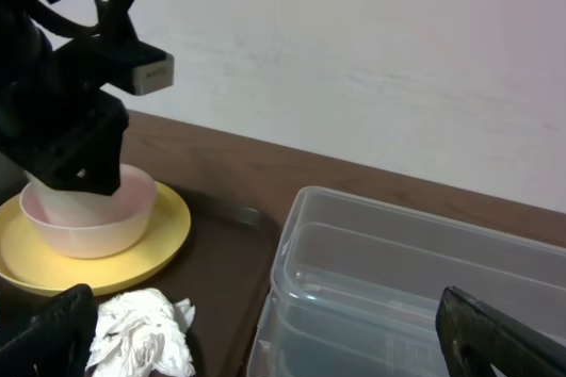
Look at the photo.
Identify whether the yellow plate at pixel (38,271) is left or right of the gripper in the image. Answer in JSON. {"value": "left"}
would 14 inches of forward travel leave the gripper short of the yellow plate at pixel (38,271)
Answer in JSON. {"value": false}
